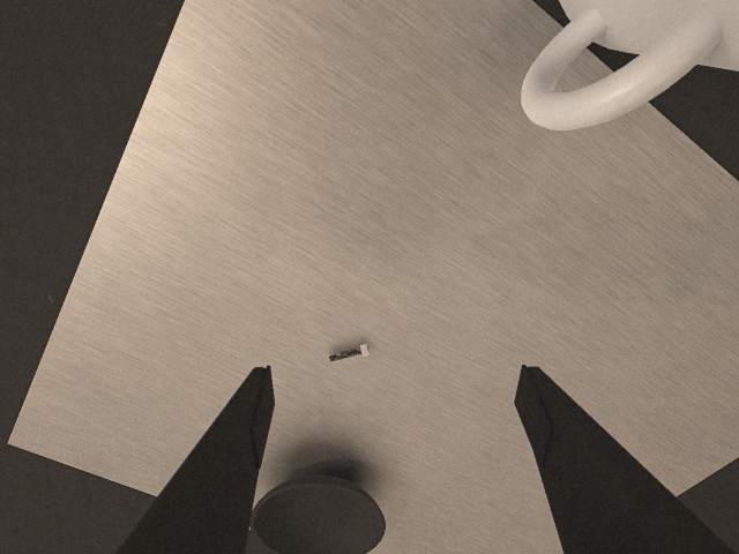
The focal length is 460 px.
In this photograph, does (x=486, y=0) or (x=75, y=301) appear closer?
(x=486, y=0)

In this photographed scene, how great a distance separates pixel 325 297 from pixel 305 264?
2.1cm

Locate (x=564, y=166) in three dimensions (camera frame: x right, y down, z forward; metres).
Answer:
(0.085, -0.048, 0.201)

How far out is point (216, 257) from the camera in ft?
0.730

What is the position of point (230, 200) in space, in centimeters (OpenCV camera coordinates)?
(-6.2, -3.4, 20.8)

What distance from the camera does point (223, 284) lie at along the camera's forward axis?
230mm

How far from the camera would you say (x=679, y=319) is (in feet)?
0.796

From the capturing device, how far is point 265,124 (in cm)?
19.1

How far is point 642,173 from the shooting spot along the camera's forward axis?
20.3 cm

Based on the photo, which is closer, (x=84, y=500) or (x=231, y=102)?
(x=231, y=102)

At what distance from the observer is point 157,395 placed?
26.7 centimetres

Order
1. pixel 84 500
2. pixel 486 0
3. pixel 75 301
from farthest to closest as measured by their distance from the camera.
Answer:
pixel 84 500
pixel 75 301
pixel 486 0

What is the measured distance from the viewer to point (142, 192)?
0.206 meters

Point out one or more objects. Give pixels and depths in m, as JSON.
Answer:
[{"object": "bowl", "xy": [318, 517], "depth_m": 0.320}, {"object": "bolt", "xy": [351, 353], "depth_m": 0.247}]

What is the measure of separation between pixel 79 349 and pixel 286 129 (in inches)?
6.61

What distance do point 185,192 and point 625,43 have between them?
17.8 cm

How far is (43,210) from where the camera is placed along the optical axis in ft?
0.693

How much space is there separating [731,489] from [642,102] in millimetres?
335
